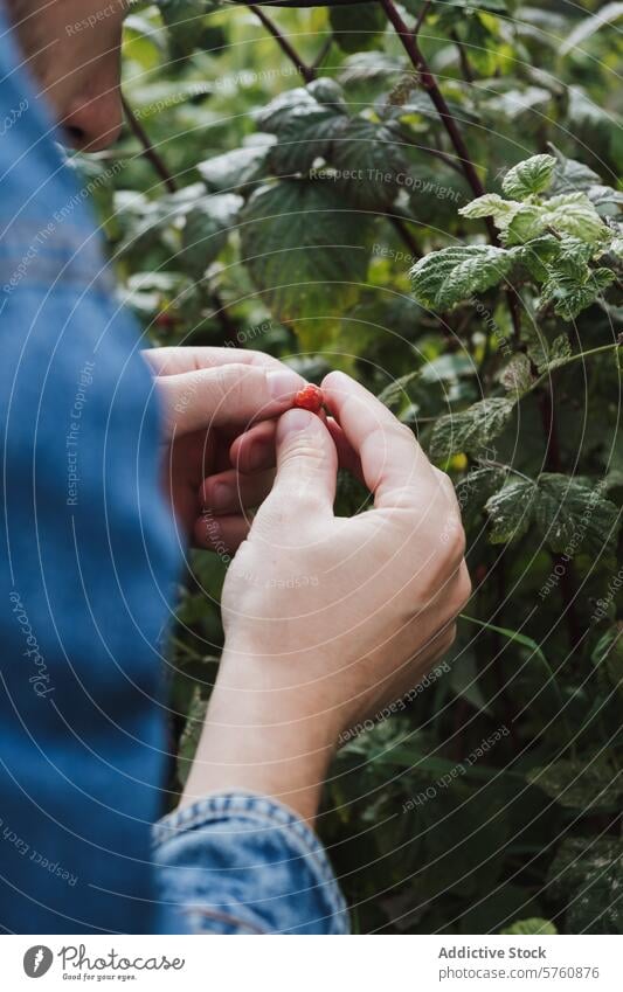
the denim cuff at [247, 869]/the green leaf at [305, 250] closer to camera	the denim cuff
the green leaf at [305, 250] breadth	2.8 inches
